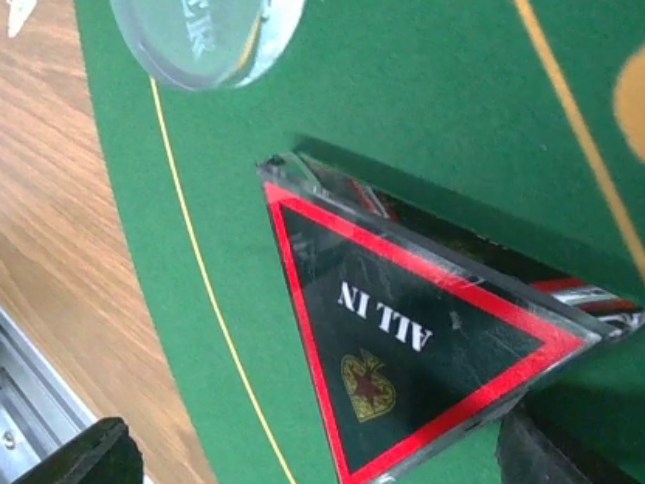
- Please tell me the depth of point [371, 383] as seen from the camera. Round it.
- 10 cm
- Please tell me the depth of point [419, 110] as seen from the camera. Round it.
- 10 cm
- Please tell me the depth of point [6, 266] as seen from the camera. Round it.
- 28 cm
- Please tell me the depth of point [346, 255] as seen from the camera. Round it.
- 10 cm
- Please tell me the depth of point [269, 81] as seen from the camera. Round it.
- 12 cm
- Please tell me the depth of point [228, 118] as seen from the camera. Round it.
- 13 cm
